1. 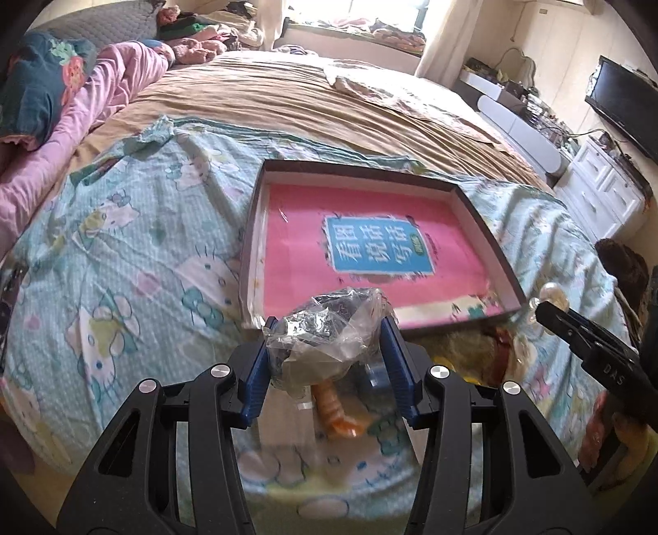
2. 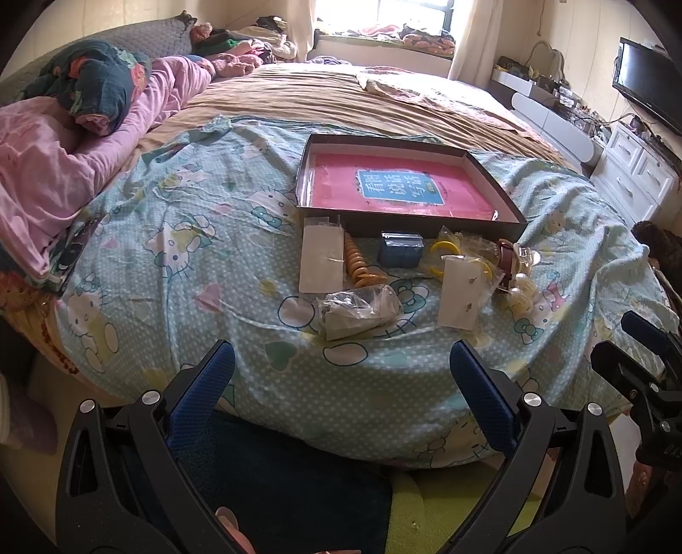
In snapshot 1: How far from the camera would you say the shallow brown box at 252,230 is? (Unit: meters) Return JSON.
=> {"result_m": 0.237}
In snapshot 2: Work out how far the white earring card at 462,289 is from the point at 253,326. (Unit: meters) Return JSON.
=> {"result_m": 0.194}
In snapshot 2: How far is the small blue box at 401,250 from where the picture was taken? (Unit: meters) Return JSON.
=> {"result_m": 0.252}
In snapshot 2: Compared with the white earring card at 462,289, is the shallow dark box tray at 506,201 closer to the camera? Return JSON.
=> {"result": false}
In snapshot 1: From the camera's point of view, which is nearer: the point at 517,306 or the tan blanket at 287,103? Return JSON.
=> {"result": "point at 517,306"}
